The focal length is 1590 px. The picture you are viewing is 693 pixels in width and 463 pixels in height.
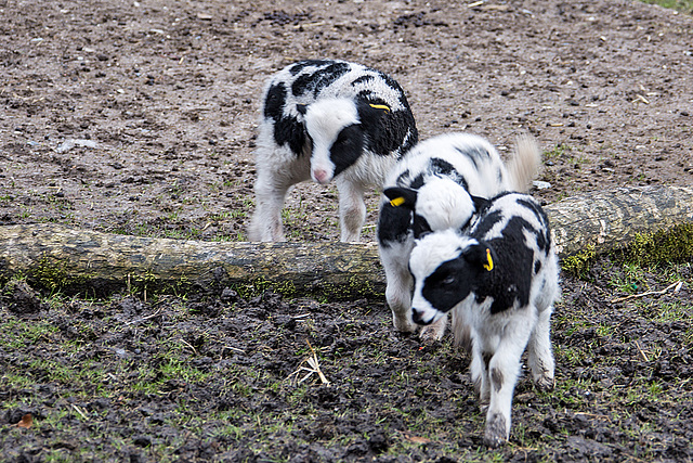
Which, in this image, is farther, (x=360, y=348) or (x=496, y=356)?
(x=360, y=348)

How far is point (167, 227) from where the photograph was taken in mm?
13805

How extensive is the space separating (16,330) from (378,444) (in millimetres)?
2822

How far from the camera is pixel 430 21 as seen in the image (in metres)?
25.5

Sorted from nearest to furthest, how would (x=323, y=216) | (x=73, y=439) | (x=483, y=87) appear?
(x=73, y=439)
(x=323, y=216)
(x=483, y=87)

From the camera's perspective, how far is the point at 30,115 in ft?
59.7

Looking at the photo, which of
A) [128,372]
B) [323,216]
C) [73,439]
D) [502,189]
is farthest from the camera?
[323,216]

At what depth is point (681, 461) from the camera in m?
8.00

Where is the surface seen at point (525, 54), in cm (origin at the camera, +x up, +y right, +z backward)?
(258, 262, -2323)

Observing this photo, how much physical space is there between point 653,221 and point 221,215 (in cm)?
409

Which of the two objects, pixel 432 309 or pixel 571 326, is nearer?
pixel 432 309

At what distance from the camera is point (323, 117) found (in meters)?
11.6

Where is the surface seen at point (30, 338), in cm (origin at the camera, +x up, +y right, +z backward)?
(-65, -192, -964)

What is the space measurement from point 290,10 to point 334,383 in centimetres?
1702

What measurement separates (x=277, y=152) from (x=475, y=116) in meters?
6.70

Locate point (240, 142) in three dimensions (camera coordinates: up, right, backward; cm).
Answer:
(100, -119, -1784)

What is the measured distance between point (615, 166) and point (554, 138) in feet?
5.69

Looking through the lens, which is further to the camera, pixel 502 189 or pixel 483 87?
pixel 483 87

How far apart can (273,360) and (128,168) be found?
676 cm

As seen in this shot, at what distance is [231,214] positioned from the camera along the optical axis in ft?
48.0

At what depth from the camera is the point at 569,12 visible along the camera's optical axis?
26406mm

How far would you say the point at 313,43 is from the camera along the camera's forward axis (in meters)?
23.4

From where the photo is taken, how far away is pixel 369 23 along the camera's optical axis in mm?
25109
